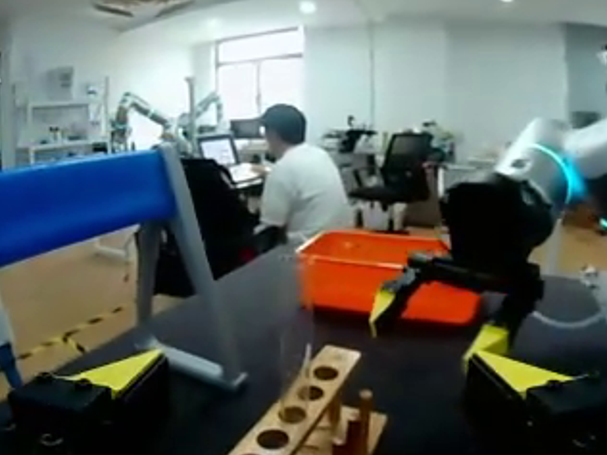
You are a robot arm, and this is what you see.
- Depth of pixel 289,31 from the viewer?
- 546.6 centimeters
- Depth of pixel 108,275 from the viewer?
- 281.4 centimeters
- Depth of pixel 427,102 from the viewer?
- 491.2 centimeters
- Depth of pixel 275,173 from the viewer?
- 197.2 centimeters
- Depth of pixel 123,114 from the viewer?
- 267.1 centimeters
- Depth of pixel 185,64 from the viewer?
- 581.1 centimeters
